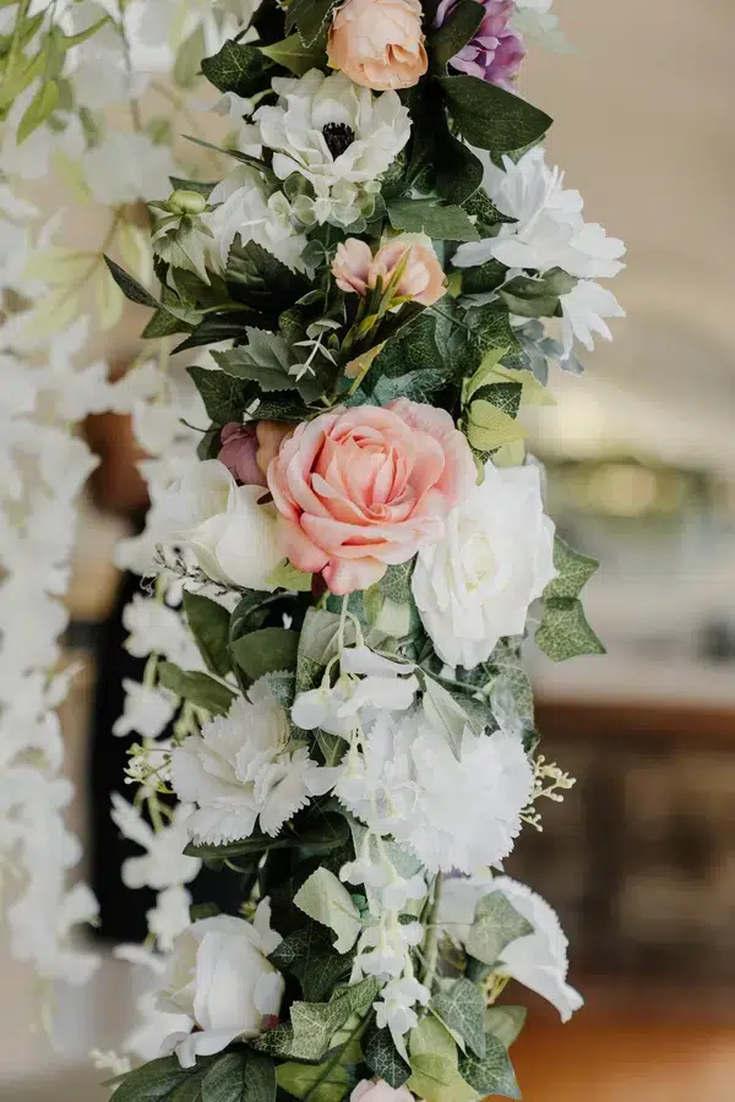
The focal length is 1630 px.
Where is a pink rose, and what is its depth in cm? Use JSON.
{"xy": [369, 489], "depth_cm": 71.5}
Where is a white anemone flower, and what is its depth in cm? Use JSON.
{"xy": [333, 142], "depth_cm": 74.9}
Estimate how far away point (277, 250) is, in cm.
75.8
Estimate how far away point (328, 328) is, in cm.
74.1
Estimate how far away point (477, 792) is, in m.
0.73
